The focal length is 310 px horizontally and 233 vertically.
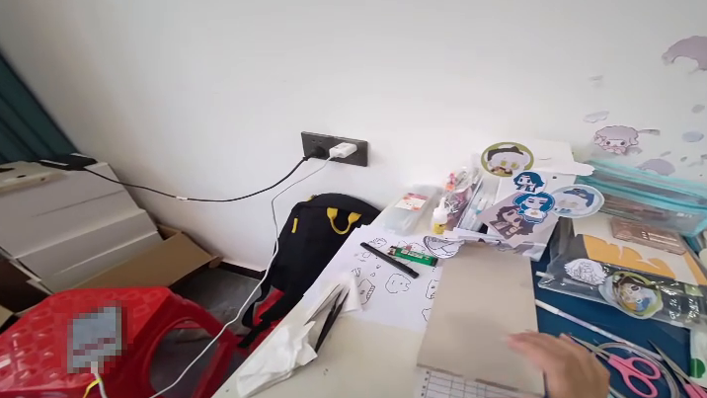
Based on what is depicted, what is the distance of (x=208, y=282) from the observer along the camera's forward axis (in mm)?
1719

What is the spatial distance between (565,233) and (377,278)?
1.071 feet

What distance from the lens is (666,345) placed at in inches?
13.37

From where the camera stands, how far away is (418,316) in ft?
1.34

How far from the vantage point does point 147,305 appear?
889mm

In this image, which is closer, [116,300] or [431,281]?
[431,281]

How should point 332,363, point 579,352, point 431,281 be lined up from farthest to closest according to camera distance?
point 431,281, point 332,363, point 579,352

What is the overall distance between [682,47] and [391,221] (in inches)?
22.76

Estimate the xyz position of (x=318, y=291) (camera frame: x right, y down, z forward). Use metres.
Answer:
(-0.045, 0.172, 0.466)

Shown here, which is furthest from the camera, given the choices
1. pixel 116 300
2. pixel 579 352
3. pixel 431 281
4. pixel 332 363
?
pixel 116 300

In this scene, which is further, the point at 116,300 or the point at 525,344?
the point at 116,300

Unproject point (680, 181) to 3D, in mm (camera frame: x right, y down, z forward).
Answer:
(547, -37, 436)

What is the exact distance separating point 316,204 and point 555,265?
1.884 feet

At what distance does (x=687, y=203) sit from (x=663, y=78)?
26.7 centimetres

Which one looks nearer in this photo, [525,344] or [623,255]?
[525,344]

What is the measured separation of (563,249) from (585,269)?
0.193 feet

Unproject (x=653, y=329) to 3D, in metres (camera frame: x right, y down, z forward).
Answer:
(0.392, 0.230, 0.357)

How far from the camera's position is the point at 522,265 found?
1.546ft

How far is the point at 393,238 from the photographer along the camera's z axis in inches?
22.47

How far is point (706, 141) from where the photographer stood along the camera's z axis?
1.382 feet

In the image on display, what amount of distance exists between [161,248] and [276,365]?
1.37 meters

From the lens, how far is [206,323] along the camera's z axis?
3.359ft

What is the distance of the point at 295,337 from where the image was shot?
1.294ft
